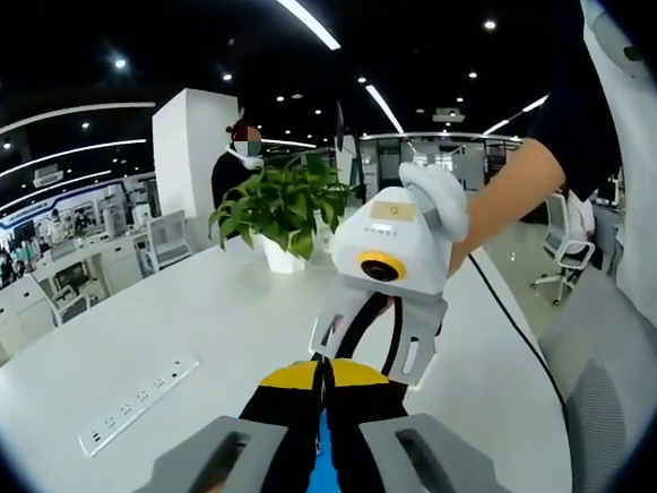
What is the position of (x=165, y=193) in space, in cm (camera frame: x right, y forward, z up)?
(-235.7, 283.3, 78.6)

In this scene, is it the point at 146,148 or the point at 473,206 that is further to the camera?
the point at 146,148

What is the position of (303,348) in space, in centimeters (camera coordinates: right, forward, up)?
(-4.1, 37.3, -17.1)

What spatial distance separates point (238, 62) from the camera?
229.2 centimetres

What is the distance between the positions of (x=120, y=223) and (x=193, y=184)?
44.83 inches

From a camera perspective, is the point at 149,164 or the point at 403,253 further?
the point at 149,164

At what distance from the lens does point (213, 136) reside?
9.187 feet

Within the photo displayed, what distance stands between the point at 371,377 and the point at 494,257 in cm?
312.2

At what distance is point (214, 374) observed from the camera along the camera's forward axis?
0.309m

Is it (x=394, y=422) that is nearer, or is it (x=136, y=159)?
(x=394, y=422)

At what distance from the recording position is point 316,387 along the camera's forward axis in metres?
0.088

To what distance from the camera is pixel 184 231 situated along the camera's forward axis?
2170 mm

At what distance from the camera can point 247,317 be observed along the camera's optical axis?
0.478 meters

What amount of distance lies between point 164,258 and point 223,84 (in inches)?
104.65

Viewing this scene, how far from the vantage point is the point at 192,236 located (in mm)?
2648

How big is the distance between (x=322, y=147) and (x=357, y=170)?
3757 mm

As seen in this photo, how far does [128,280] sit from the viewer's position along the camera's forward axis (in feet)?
5.692

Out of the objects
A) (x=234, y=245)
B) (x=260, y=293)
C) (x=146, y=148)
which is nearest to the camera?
(x=260, y=293)

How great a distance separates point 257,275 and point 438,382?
576mm

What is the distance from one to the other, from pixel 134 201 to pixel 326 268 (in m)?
5.746

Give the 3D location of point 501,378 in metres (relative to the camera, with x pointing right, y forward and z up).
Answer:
(0.251, 0.236, -0.185)

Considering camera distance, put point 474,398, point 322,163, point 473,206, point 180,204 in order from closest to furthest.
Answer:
point 473,206 → point 474,398 → point 322,163 → point 180,204

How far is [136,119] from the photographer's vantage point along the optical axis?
265.1cm
